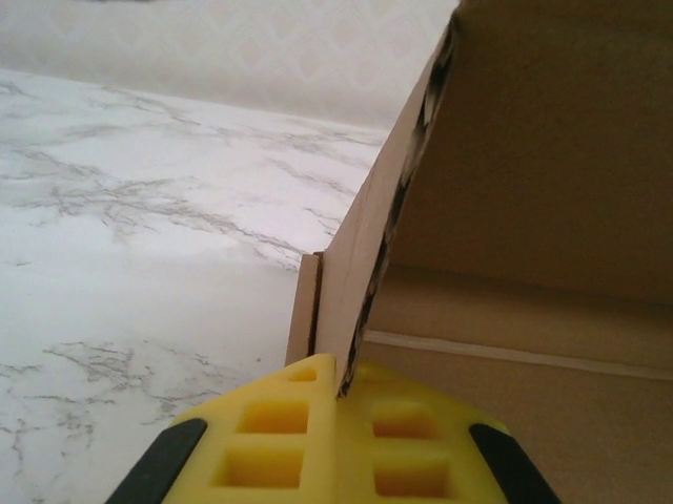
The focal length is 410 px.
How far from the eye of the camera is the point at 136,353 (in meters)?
0.19

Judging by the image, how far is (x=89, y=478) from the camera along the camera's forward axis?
149 mm

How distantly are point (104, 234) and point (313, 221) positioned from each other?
13.7cm

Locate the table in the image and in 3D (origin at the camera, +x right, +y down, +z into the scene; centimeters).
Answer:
[127, 231], at (-13.1, -1.2, 25.9)

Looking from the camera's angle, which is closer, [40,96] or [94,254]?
[94,254]

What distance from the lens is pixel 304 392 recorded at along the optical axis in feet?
0.24

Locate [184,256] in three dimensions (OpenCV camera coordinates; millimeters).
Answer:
(-92, 4, 250)

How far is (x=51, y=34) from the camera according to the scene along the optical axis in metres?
0.43

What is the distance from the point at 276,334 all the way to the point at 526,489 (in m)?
0.17

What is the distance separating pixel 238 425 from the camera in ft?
0.21

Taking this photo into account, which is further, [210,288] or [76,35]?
[76,35]

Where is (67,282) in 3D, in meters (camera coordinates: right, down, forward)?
(-0.143, 0.018, 0.218)

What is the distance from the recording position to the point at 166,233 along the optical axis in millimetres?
264

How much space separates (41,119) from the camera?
1.153 feet

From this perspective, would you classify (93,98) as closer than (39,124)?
No

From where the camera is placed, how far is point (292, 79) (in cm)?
46.2

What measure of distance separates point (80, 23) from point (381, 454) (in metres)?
0.53

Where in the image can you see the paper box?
(526, 158)

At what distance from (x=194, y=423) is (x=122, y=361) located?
0.485ft
